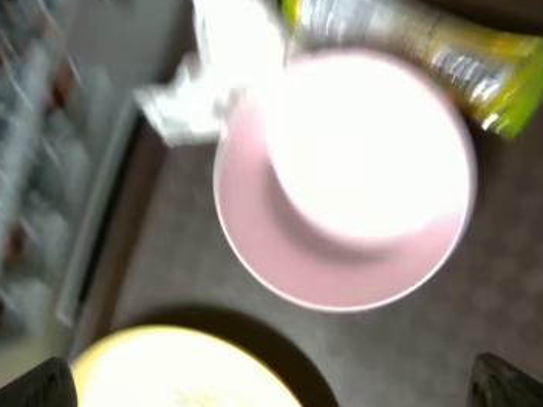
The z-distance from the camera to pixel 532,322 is 26 cm.
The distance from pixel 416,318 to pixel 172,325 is 15 cm.
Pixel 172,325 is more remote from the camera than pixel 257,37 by 5 cm.
